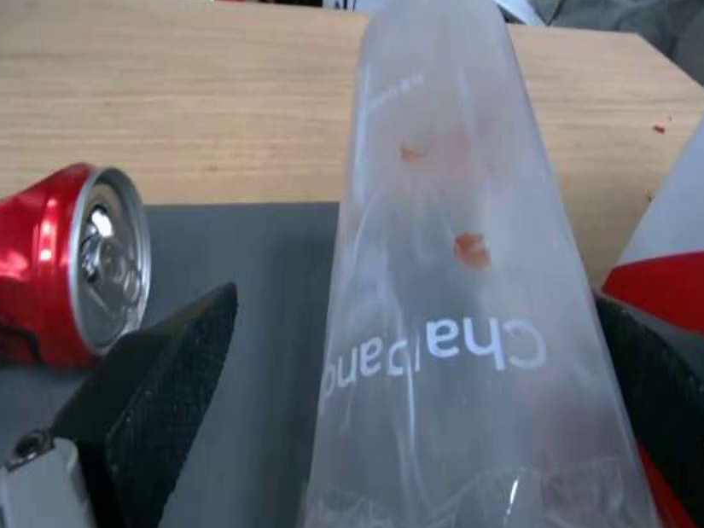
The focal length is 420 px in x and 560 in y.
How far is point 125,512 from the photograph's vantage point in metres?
0.071

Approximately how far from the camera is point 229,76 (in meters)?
0.313

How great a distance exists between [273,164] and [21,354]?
5.61 inches

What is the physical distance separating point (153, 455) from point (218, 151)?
0.651 ft

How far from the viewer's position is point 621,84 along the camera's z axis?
38.8 centimetres

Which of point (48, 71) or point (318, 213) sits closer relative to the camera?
point (318, 213)

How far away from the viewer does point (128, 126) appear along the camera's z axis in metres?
0.263

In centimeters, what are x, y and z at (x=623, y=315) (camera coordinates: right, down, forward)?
(6.8, 1.0, 10.0)

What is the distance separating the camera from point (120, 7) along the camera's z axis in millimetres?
367

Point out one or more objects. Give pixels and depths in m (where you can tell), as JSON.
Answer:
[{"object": "clear cup", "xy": [462, 330]}, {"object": "crushed red can", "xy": [44, 266], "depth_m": 0.133}]

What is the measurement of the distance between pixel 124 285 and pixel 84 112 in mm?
150

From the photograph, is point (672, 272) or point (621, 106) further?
point (621, 106)

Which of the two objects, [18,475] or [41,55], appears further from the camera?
[41,55]

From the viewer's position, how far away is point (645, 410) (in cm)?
9.1

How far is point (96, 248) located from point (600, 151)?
328 millimetres

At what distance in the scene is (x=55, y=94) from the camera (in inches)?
10.90

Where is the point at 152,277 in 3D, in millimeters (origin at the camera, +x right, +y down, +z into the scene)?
(-90, 5, 191)

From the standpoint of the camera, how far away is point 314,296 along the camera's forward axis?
0.627 ft
